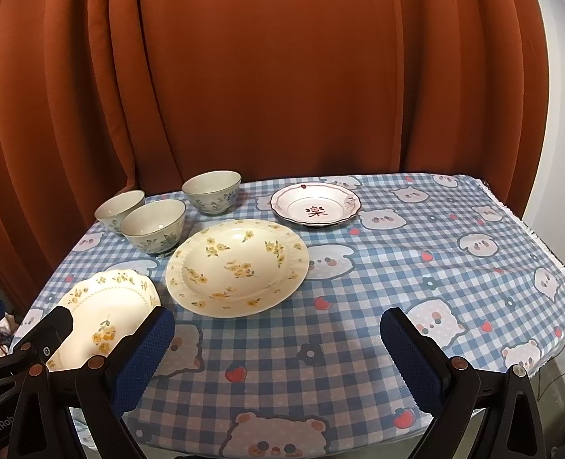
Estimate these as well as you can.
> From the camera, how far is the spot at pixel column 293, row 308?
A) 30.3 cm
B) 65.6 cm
A) 30.3 cm
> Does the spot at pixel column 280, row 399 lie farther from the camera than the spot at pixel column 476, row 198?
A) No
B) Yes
A) No
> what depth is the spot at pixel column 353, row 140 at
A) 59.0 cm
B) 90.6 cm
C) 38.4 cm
A) 59.0 cm
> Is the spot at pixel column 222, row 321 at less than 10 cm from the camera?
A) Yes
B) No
B) No
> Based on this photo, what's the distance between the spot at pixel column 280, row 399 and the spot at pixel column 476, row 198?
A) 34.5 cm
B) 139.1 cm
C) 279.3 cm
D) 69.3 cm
D) 69.3 cm
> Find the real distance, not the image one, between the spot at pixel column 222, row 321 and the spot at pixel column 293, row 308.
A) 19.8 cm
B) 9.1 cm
B) 9.1 cm
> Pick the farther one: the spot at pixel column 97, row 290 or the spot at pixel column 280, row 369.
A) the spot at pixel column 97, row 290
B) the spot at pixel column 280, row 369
A) the spot at pixel column 97, row 290
